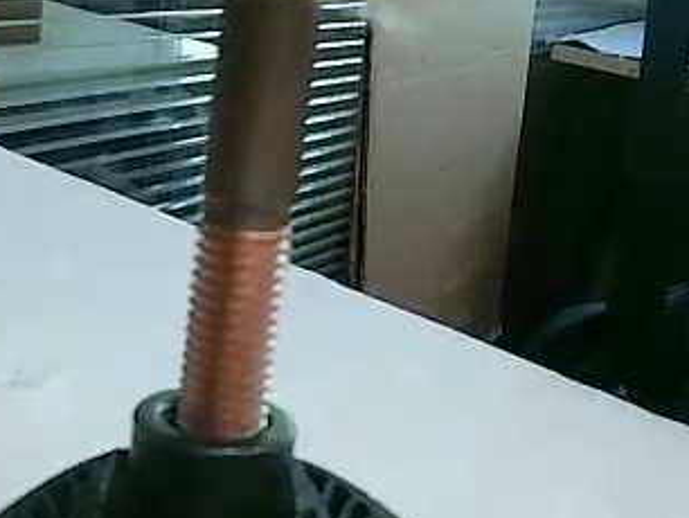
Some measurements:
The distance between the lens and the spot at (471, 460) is 43 centimetres.
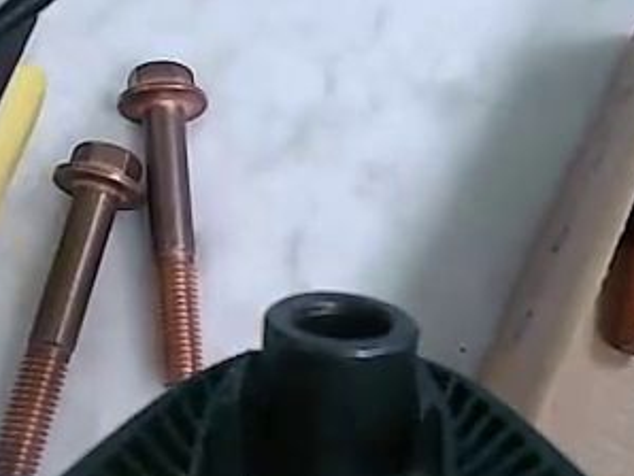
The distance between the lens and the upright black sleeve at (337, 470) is 12 centimetres.
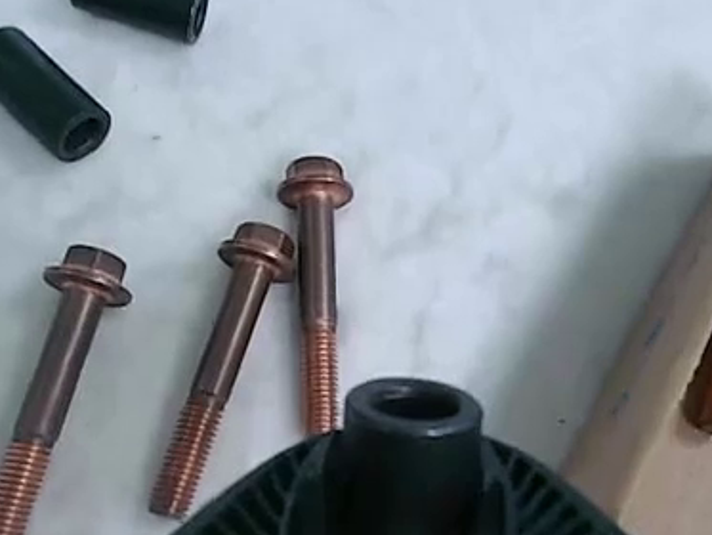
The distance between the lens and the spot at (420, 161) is 26 centimetres.
